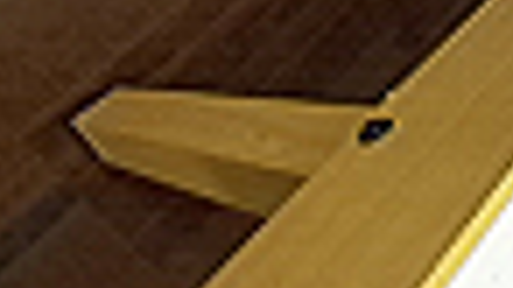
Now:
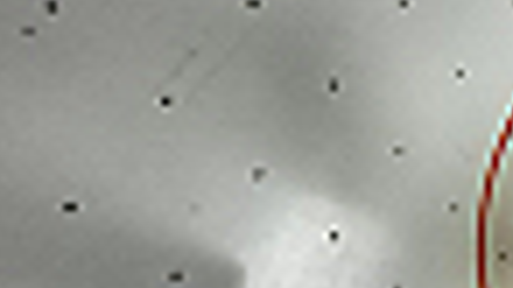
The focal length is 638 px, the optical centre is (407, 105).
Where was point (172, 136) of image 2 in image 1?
out of view
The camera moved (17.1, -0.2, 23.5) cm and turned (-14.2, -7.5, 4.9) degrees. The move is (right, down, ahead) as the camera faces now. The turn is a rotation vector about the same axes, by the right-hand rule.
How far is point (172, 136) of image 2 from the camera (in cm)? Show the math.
Same point in image 1: out of view, so can't triangulate
Depth ≈ 12.5 cm
